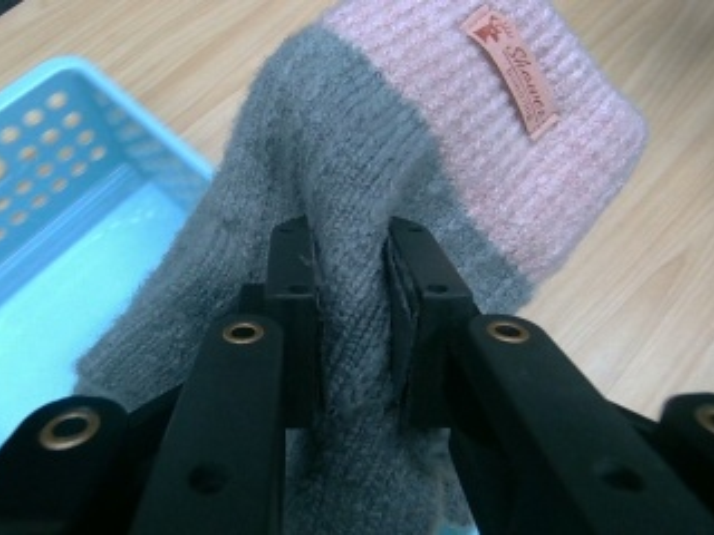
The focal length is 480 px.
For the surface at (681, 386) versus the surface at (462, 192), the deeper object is the surface at (681, 386).
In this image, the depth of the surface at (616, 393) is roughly 27.6 cm.
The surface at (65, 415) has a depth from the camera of 5.8 cm.
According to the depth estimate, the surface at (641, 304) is 29.6 cm from the camera.
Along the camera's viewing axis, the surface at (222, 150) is 31.3 cm out.
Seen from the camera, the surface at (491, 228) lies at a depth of 13.5 cm.
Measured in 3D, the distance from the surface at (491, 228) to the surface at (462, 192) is 1.3 cm.
